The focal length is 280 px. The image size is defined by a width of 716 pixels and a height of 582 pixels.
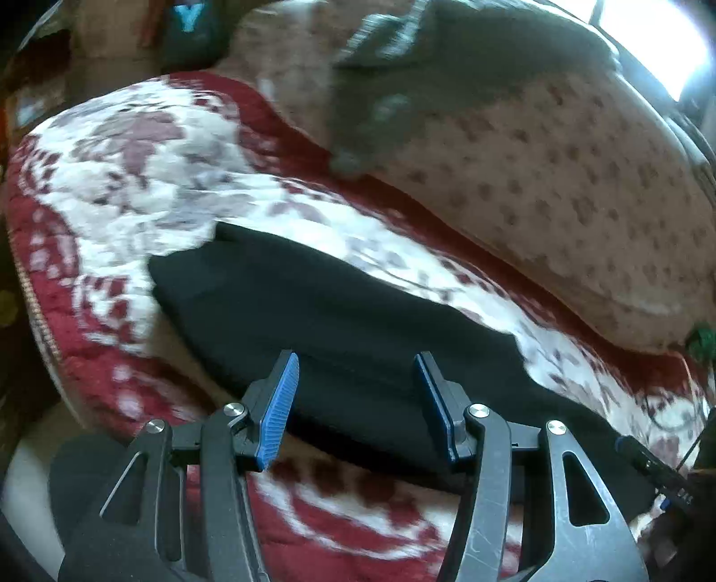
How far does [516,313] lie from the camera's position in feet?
1.06

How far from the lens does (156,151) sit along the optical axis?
265 mm

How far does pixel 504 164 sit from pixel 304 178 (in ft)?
1.13

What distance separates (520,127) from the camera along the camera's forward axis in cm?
36.7

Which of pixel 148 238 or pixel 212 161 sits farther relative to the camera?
pixel 212 161

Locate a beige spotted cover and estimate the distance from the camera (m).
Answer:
[560, 202], 0.375 m

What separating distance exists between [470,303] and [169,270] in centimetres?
29.8

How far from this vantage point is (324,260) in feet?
0.74

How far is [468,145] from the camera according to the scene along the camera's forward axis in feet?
1.30

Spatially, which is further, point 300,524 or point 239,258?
point 239,258

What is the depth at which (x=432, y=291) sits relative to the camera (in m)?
0.29

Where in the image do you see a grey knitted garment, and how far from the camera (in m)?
[448, 81], 0.353 m

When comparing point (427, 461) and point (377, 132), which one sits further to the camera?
point (377, 132)

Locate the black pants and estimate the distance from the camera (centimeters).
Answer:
(340, 323), 19.6 centimeters

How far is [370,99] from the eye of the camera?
0.39 meters

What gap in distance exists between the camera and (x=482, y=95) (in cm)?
36.1

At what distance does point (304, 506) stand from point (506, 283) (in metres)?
0.39

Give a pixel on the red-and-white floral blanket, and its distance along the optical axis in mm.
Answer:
(134, 188), 250 mm

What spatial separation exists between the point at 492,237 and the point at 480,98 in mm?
261

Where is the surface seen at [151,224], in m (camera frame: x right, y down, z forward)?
(-0.242, -0.083, 0.257)

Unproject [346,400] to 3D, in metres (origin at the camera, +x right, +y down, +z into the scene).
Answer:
(-0.004, 0.062, 0.150)
